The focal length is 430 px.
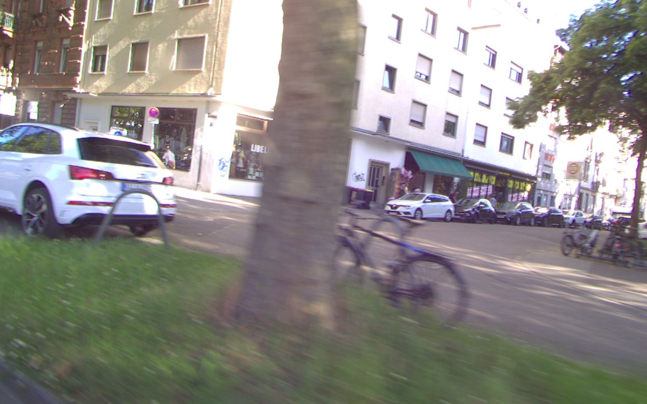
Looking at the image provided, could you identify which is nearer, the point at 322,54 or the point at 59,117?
the point at 322,54

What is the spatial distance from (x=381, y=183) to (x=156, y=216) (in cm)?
2025

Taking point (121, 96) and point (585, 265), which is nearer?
point (585, 265)

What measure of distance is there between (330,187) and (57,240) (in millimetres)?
4865

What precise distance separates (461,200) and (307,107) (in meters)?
24.5

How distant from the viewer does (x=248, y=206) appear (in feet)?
54.6

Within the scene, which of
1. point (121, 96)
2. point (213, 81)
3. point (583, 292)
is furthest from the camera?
point (121, 96)

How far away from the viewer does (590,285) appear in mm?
8898

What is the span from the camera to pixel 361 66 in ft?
10.2

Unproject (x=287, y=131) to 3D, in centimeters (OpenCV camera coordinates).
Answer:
(-25, -47, 301)

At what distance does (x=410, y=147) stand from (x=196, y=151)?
13.4 meters

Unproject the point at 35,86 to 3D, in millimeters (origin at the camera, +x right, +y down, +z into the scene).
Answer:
(-18346, -7147, 28553)

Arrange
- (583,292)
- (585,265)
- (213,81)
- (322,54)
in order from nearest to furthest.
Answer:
(322,54)
(583,292)
(585,265)
(213,81)

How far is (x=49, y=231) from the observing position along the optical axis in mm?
6085

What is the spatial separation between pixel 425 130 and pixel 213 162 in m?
14.7

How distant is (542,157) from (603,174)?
18415 mm

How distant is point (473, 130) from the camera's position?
31.4m

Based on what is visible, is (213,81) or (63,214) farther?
(213,81)

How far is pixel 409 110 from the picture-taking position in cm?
2655

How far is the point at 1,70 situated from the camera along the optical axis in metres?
30.1

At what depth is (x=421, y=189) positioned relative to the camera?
2489 centimetres

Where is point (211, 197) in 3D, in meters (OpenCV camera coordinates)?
(-4.56, -0.19, 18.01)

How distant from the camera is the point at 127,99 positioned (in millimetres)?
22112
